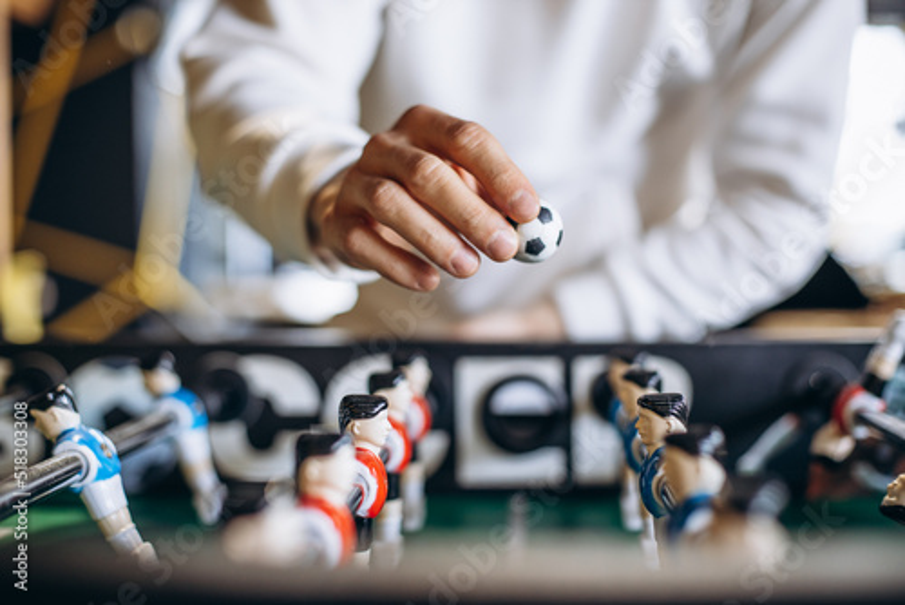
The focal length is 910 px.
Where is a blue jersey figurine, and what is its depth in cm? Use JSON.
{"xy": [95, 471], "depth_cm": 48.3}
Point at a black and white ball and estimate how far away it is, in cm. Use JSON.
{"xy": [540, 236], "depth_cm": 51.3}
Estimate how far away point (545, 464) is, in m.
0.663
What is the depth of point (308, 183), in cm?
69.9
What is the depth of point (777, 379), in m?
0.671
